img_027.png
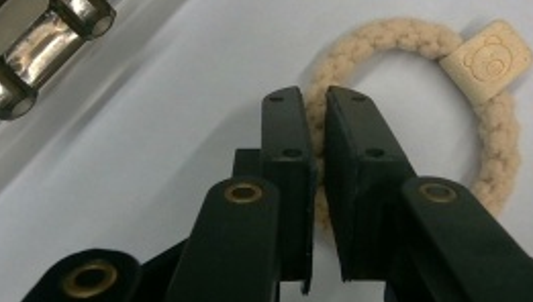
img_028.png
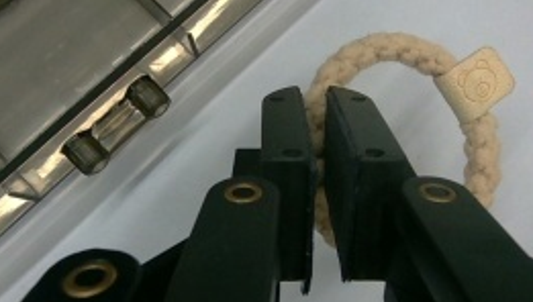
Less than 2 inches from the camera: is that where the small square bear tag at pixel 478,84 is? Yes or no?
No
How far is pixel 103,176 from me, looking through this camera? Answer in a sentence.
The camera is 6.0 inches from pixel 103,176.
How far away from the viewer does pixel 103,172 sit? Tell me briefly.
Roughly 6.0 inches from the viewpoint.
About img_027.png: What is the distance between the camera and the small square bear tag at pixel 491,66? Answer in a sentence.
The depth is 4.0 inches.
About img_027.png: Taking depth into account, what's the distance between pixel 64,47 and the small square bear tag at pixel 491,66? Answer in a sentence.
My estimate is 3.9 inches.
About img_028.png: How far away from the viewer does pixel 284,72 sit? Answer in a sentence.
The depth is 6.3 inches.
